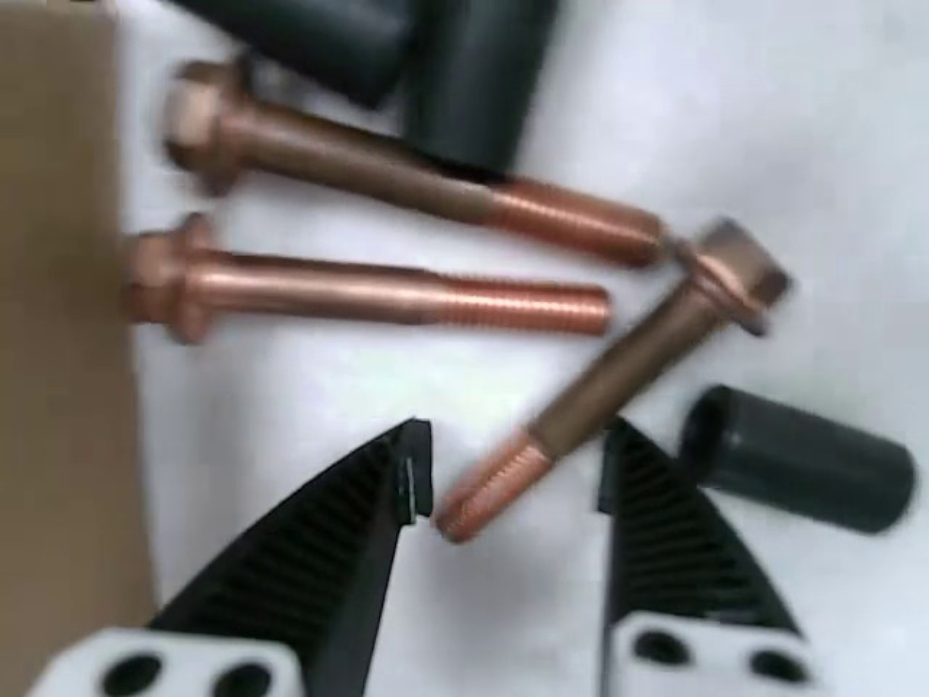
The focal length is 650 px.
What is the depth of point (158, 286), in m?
0.11
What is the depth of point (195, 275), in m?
0.11
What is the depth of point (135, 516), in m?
0.13
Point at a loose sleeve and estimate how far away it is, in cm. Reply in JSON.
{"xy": [806, 462], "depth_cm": 11.4}
